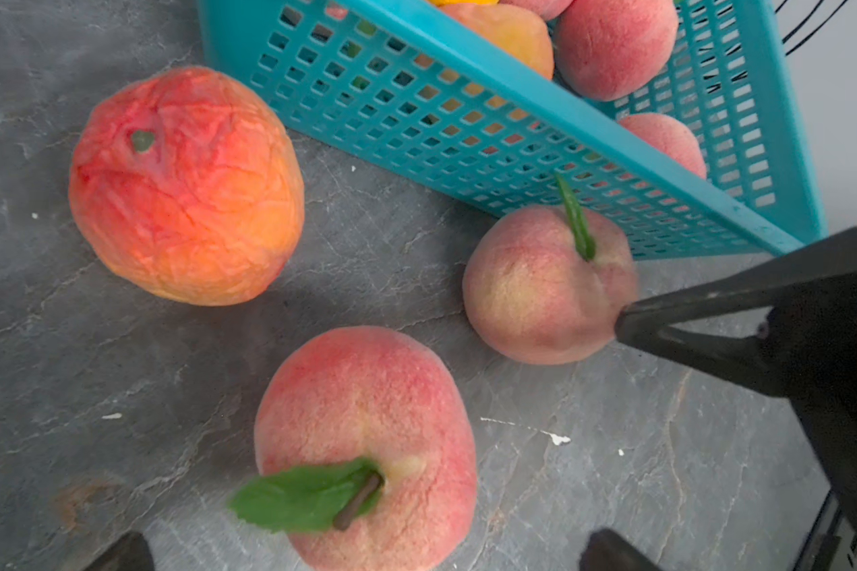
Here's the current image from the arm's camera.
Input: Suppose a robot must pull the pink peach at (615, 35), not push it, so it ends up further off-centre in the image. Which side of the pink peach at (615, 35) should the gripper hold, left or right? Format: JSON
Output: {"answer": "right"}
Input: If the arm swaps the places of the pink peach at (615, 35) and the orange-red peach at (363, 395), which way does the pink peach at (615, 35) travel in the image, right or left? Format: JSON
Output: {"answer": "left"}
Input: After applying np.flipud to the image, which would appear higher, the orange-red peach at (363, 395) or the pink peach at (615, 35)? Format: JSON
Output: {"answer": "the orange-red peach"}
